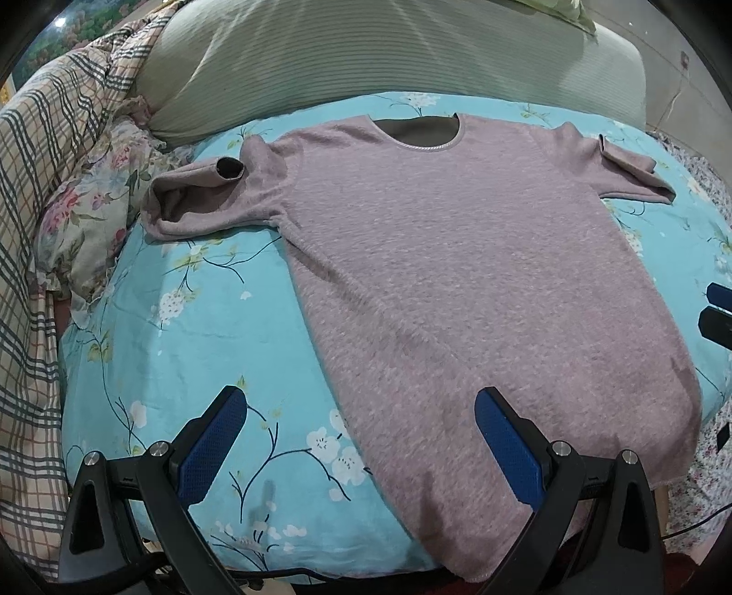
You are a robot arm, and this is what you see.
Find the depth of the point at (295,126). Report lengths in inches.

17.0 in

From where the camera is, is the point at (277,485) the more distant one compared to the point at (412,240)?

no

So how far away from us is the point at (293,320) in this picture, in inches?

10.1 in

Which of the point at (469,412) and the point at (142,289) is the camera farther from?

the point at (142,289)

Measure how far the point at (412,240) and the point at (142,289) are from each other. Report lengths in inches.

14.5 in

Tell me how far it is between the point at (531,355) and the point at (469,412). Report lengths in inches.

2.9 in

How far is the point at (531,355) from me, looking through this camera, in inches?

7.9 in

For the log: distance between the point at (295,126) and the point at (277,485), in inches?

21.0 in

